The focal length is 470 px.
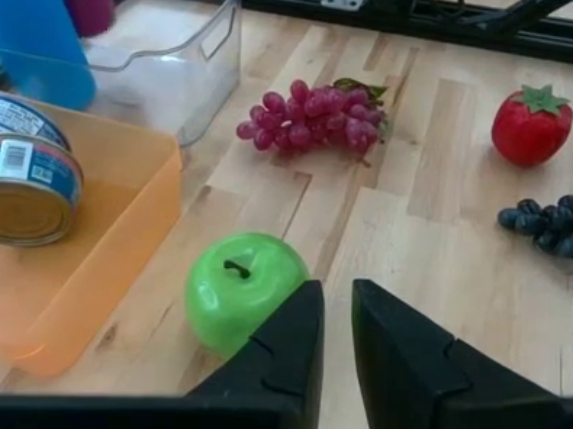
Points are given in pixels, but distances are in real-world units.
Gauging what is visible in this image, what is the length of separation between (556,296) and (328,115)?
0.23m

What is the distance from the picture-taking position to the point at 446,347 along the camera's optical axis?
7.1 cm

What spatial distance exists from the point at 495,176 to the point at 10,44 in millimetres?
448

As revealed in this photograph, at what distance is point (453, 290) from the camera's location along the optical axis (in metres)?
0.34

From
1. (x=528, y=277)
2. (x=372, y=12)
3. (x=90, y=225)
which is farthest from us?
(x=372, y=12)

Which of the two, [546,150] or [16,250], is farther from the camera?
[546,150]

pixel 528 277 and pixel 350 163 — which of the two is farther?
pixel 350 163

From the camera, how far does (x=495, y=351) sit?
12.27 inches

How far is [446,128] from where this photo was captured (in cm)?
47.0

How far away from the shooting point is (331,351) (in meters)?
0.31

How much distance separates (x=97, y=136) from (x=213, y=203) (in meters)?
0.11

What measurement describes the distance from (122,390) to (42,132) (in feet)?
0.67

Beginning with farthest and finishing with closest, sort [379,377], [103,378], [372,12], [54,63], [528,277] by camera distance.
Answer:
[372,12], [54,63], [528,277], [103,378], [379,377]

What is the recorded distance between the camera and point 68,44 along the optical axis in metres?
0.44

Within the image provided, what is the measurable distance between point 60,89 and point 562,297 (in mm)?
471

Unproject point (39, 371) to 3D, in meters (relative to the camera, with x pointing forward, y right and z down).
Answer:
(0.294, -0.153, 0.098)

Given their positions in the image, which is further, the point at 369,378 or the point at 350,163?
the point at 350,163

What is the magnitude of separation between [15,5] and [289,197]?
0.28 meters

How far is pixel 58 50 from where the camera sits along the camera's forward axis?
436 mm

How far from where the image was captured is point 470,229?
38.1 centimetres

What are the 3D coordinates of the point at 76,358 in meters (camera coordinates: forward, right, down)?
(0.312, -0.139, 0.095)

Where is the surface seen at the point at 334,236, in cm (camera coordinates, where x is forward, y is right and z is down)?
(37.9, 3.9, 1.8)

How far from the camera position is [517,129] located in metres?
0.40
